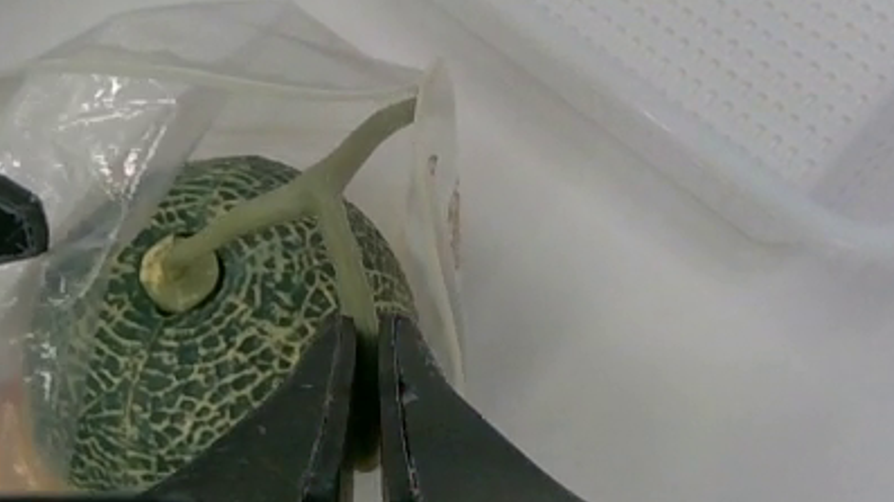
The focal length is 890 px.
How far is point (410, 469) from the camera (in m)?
0.084
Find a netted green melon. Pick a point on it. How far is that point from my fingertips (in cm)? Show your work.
Where the fingertips would meet: pixel (369, 329), depth ≈ 14.9 cm
Netted green melon: pixel (138, 383), depth ≈ 22.6 cm
Ahead = object depth - fingertip depth = 22.6 - 14.9 = 7.7 cm
Right of the fingertips ≈ -6.1 cm
Down from the fingertips ≈ 2.5 cm
Straight-line distance = √(ahead² + right² + down²) = √(7.7² + (-6.1)² + 2.5²) = 10.1 cm
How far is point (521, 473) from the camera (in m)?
0.083
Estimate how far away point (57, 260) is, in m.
0.236
